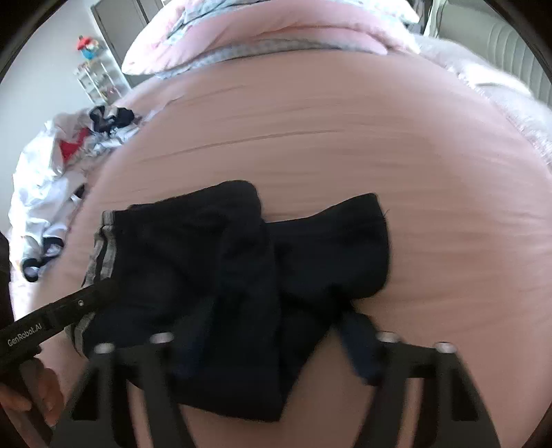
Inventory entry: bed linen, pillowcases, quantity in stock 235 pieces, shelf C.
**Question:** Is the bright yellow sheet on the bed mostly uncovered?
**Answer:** The sheet is pinkish, not bright yellow, and much of it is uncovered.

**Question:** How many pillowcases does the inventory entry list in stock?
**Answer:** The entry lists 235 pieces in stock.

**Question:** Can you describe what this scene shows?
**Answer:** A dark, partly folded piece of fabric lies on a bed with a pinkish sheet, with pillows or bedding at the far end. Blurry black gripper fingers reach in from the bottom edge, and part of a hand is visible at the lower left. A bundle of white, black and red cloth or plastic sits at the left side of the bed.

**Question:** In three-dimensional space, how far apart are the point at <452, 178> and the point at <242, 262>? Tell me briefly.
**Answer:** Looks like 0.186 metres.

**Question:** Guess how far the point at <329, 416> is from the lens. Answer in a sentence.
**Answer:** Its depth is about 0.090 metres.

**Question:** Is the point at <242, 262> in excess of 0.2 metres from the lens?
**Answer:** No

